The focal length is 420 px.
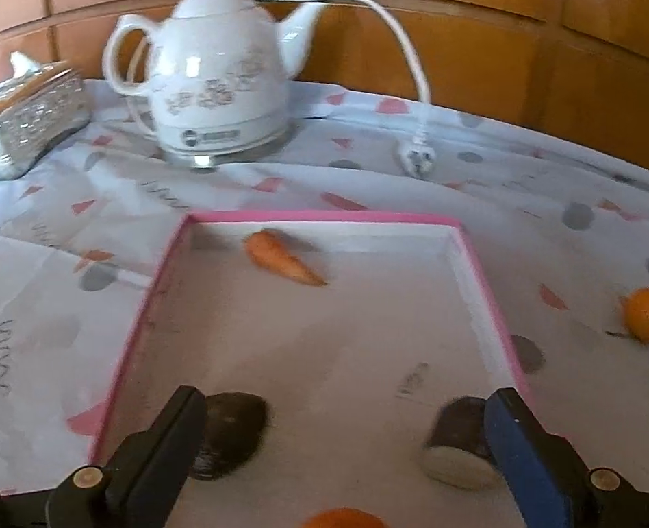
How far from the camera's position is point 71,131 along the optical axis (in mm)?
481

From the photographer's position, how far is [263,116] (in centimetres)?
38.9

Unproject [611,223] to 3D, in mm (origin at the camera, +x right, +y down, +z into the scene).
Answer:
(265, -39, 322)

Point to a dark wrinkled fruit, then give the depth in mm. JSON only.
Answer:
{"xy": [229, 442], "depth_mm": 154}

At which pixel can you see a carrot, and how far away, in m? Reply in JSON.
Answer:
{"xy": [284, 260], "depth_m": 0.267}

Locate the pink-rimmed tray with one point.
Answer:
(493, 298)

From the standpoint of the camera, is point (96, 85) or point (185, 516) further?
point (96, 85)

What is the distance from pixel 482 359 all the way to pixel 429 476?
0.259ft

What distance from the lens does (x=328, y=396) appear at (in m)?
0.203

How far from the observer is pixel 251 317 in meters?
0.241

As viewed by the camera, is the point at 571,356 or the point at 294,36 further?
the point at 294,36

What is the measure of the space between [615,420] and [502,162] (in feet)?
1.017

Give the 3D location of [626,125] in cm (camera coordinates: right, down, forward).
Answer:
(37.4, -17.7, 40.3)

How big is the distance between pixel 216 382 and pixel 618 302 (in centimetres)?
29.1

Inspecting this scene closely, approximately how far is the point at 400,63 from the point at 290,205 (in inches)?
10.33

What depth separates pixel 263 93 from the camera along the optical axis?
0.372 m

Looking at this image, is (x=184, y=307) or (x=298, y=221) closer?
(x=184, y=307)

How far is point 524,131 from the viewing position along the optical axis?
0.435 m

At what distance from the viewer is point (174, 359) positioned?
0.217 m

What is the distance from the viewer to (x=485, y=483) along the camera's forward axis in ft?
0.498
